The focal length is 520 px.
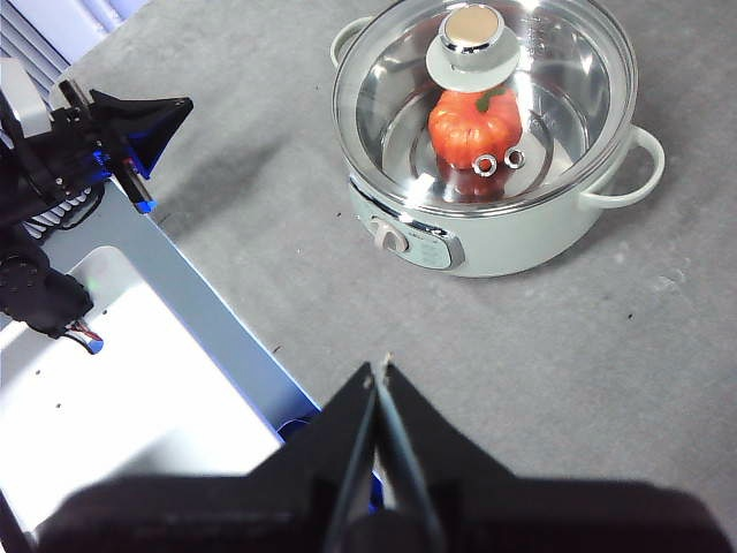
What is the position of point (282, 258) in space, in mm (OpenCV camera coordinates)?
(-101, -17, 553)

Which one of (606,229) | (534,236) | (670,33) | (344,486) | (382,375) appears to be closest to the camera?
(344,486)

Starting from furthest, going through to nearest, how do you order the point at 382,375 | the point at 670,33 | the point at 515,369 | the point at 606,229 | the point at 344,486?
1. the point at 670,33
2. the point at 606,229
3. the point at 515,369
4. the point at 382,375
5. the point at 344,486

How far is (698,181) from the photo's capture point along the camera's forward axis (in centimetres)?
49.1

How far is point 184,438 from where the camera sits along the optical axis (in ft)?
1.630

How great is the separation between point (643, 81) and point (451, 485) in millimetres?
595

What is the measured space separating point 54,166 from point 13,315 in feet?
0.569

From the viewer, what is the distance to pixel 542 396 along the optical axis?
1.466ft

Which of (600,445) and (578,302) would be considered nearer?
(600,445)

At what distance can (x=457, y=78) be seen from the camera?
388mm

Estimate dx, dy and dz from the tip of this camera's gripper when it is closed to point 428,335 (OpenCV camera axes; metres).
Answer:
(0.048, 0.032, 0.355)

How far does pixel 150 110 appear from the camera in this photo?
1.516ft

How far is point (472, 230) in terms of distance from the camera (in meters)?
0.395

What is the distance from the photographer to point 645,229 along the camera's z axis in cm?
48.4

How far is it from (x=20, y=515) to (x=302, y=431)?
553 millimetres

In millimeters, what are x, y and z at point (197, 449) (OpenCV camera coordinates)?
(-170, 165, 491)

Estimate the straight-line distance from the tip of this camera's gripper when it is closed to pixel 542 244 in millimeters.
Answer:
326

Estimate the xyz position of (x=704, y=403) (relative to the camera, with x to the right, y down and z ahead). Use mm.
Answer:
(262, 104, 419)

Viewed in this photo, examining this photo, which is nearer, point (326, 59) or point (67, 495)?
point (67, 495)

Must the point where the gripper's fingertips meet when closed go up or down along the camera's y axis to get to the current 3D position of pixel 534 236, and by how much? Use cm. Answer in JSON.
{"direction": "up", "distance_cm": 5.6}

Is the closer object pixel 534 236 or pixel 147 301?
pixel 534 236

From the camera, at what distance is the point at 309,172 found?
590mm

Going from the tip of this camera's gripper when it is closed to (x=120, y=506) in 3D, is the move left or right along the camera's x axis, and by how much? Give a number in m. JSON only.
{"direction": "left", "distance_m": 0.026}

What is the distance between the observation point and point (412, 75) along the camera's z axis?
50.3 centimetres

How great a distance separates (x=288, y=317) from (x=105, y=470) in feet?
0.727

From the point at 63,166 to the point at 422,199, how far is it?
0.298 metres

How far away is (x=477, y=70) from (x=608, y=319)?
243 mm
